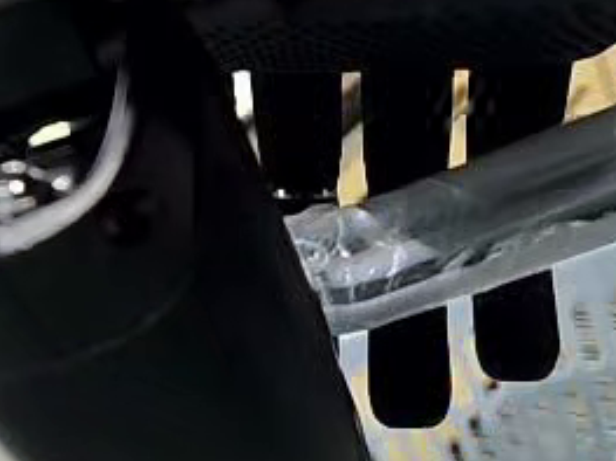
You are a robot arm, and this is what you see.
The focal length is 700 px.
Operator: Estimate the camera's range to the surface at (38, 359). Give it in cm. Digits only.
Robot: 6.2
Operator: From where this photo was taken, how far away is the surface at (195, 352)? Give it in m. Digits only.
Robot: 0.065
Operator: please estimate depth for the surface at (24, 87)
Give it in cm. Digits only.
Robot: 5.9
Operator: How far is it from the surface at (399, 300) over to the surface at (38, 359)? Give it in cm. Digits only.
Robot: 4.6
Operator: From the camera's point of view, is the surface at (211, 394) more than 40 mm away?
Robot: Yes
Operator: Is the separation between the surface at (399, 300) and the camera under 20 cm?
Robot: Yes
